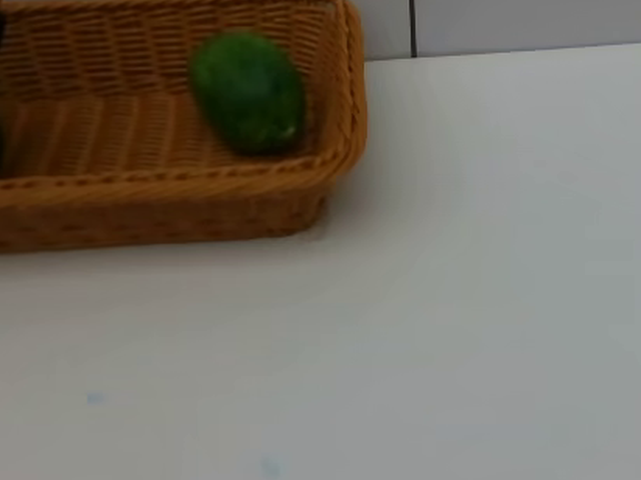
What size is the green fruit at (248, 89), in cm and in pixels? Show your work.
Physical size ≈ 7.7 cm
Edges: (221, 34), (279, 151)
Apparent size = sqrt((279 - 221)^2 + (151 - 34)^2) = 131 px
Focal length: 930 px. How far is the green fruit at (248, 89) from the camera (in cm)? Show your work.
Distance = focal length * physical size / apparent size = 930 * 7.7 / 131 = 54.7 cm
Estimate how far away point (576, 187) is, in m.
0.576
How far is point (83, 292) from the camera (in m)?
0.520
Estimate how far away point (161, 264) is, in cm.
53.5
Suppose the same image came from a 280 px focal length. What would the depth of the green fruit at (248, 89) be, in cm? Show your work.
Distance = focal length * physical size / apparent size = 280 * 7.7 / 131 = 16.5 cm
